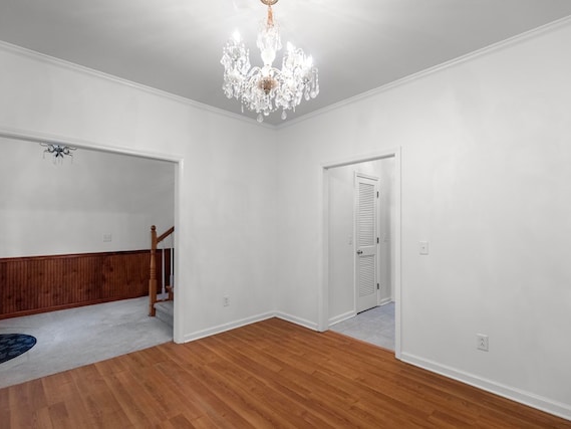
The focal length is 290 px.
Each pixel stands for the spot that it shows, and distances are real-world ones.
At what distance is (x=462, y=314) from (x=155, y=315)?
4.09 metres

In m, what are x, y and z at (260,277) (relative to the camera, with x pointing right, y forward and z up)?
(-0.37, 4.23, -0.93)

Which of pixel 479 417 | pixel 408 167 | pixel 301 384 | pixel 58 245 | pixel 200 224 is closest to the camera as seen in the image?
pixel 479 417

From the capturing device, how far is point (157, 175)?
6.03m

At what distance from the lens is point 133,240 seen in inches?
222

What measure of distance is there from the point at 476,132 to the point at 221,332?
3578 millimetres

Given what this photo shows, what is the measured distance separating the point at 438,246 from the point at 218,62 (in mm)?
2721

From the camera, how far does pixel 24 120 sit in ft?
8.12

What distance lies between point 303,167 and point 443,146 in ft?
5.92

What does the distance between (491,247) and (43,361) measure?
176 inches

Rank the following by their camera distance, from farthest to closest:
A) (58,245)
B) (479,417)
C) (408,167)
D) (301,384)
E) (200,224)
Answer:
(58,245) → (200,224) → (408,167) → (301,384) → (479,417)

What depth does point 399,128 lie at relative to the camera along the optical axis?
3.10 metres

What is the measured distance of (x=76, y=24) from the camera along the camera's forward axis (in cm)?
216

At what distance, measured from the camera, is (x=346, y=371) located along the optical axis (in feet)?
9.09

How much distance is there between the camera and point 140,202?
19.0 feet

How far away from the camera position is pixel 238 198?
4.01 metres

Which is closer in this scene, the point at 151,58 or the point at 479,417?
the point at 479,417

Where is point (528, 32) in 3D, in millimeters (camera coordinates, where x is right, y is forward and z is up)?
(1905, 2309, 1428)

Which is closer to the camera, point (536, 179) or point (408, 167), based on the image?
point (536, 179)

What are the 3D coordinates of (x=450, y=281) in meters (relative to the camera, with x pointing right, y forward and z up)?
(1.53, 2.72, -0.62)

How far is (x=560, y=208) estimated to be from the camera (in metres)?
2.19

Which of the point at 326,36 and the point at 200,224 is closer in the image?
the point at 326,36

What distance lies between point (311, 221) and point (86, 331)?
335cm
